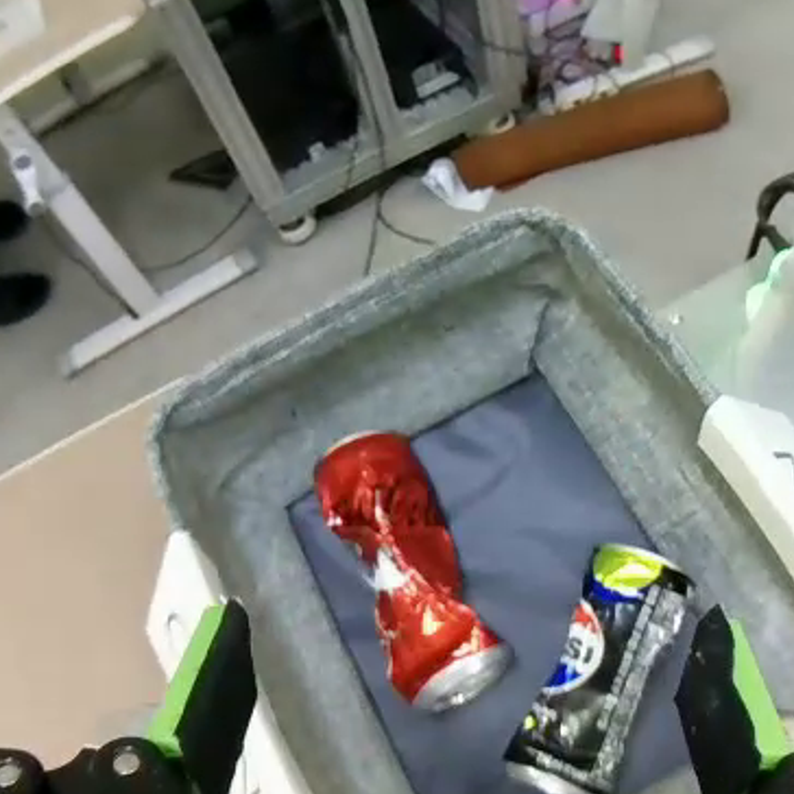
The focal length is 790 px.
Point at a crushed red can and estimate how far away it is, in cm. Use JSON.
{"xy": [446, 657], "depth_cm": 33.1}
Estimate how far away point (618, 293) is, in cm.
34.1
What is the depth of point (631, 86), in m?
1.606
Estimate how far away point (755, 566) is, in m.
0.335
